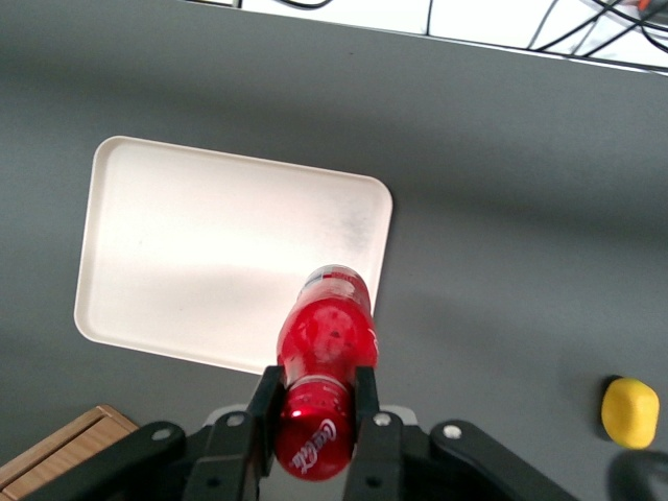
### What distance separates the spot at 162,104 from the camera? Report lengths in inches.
20 in

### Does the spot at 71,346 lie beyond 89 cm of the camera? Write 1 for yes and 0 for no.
0

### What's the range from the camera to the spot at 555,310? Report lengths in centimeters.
50 cm

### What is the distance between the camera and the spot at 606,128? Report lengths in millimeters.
481 mm

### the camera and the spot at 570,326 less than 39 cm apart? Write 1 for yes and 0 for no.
0

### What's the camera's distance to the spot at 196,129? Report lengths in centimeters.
50 cm

